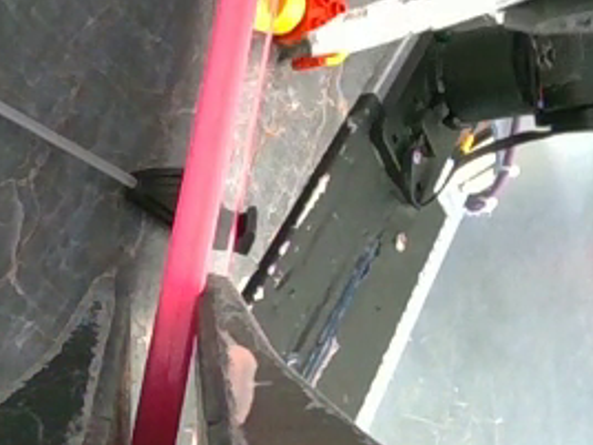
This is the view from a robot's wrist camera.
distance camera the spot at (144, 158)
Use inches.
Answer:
17.2 inches
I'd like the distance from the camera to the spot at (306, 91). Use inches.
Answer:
21.6 inches
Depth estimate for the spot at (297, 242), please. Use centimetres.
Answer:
53.1 centimetres
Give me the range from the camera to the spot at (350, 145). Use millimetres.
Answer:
582 millimetres
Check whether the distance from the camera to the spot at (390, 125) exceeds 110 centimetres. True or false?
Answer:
False
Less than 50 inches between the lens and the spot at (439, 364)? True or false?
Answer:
True
